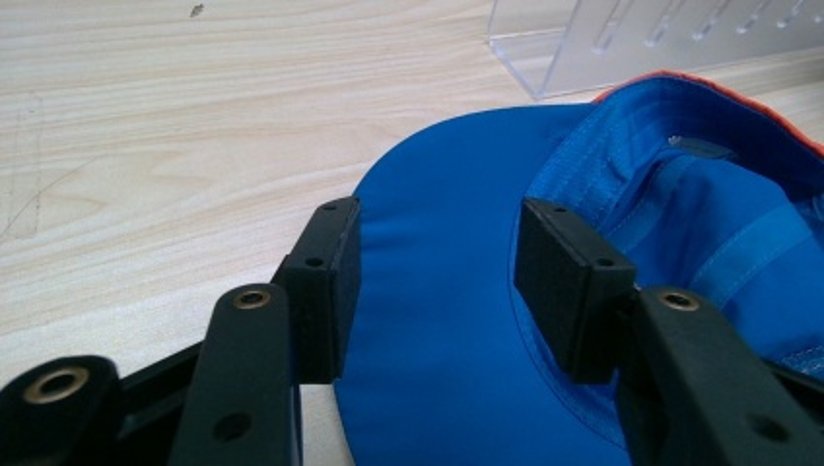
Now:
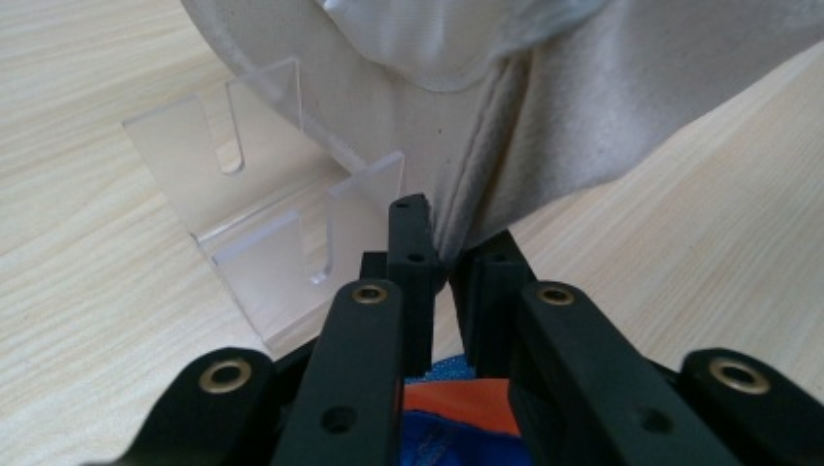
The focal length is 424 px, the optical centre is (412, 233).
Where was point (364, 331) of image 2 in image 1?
on the gripper
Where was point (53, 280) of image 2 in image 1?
[399, 36]
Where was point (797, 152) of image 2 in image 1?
out of view
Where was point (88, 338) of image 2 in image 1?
[424, 68]
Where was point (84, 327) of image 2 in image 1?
[421, 62]
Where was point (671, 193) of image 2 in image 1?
out of view
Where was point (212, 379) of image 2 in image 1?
on the gripper
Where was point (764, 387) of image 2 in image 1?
on the gripper
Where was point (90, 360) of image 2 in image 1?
[427, 77]
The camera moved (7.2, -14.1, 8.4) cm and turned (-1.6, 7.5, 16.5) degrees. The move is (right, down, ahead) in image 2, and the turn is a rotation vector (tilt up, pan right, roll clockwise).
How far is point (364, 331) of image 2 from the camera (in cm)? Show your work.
Same point in image 1: it moves with the camera, so can't triangulate
Depth by eye ≈ 6.6 cm
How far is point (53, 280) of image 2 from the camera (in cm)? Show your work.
Same point in image 1: (399, 36)
Lens distortion: small
Corrected for the turn = (399, 36) rotated by (1.6, -7.5, -16.5) degrees = (284, 37)
Parallax in y = 37 - 280 = -243 px
Pixels from centre = 37 - 233 = -196 px
Depth = (focal length · move down - pixels from centre · move ahead) / parallax = (424 · (-14.1) - (-196) · 8.4) / (-243) = (-5978.4 - (-1646.4)) / (-243) = -4332 / (-243) = 17.8 cm
